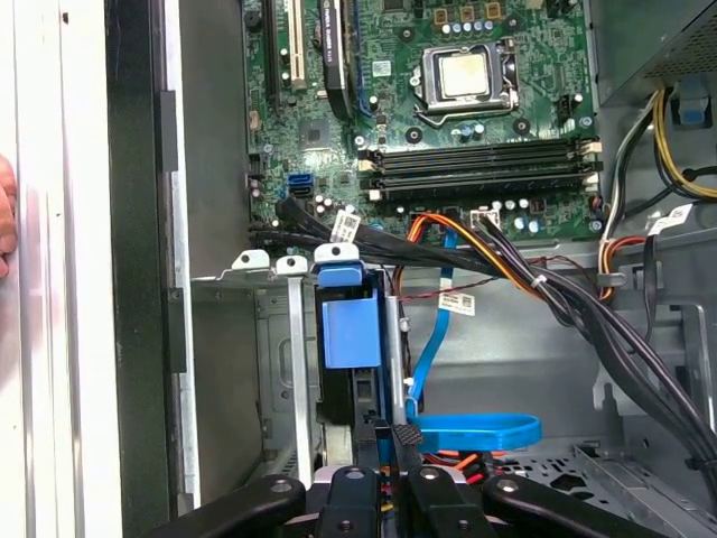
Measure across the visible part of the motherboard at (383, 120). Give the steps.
Physical size ≈ 24.2 cm
Endpoints: (249, 120), (594, 120)
Size in the image = 594 - 249 = 345 px
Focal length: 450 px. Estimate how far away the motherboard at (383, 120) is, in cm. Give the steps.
Distance from the camera = focal length * physical size / size in the image = 450 * 24.2 / 345 = 31.6 cm
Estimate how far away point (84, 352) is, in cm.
34.8
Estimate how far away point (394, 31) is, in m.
0.32
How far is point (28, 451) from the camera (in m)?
0.35
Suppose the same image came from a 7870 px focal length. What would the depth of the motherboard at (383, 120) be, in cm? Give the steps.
Distance from the camera = focal length * physical size / size in the image = 7870 * 24.2 / 345 = 552.0 cm
